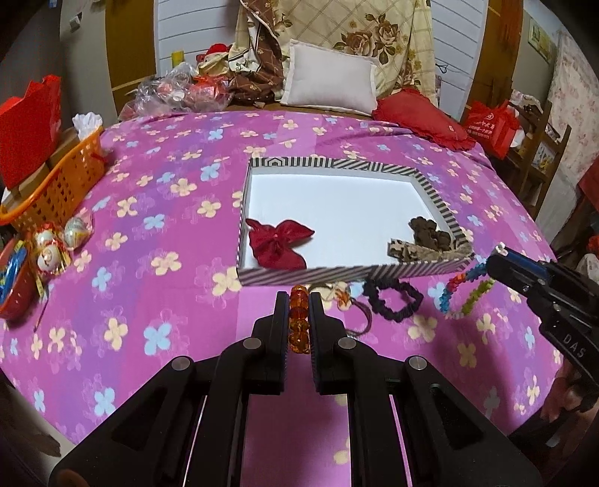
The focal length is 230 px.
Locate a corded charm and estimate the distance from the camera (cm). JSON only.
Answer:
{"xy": [337, 296], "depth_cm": 25.0}

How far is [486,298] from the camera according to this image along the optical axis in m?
0.261

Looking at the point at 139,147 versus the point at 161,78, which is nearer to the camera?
the point at 139,147

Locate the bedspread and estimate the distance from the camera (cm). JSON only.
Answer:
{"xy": [157, 210], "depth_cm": 32.6}

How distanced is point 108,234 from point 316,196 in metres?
0.355

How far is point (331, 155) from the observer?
472mm

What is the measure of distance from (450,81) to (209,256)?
1.490 m

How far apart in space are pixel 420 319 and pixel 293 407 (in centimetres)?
17.6

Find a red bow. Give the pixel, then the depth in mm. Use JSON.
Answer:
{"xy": [279, 244], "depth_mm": 243}

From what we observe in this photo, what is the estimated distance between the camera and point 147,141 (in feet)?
1.616

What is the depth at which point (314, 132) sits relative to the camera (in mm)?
528

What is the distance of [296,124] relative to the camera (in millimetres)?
564

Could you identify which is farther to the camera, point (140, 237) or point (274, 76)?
point (274, 76)

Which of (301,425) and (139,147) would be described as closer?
(301,425)

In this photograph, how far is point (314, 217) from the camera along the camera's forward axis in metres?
0.335

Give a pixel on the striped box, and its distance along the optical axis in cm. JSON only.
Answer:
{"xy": [356, 270], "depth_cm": 24.4}

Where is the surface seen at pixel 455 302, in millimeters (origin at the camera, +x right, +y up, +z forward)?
(220, -78, 257)

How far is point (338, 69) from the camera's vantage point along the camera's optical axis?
30.27 inches

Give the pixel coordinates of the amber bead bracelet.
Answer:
(298, 322)

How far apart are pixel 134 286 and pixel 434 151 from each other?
80.2 cm

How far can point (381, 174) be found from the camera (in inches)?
16.13

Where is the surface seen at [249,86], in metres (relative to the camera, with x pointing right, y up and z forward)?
(-0.181, 0.615, 0.727)
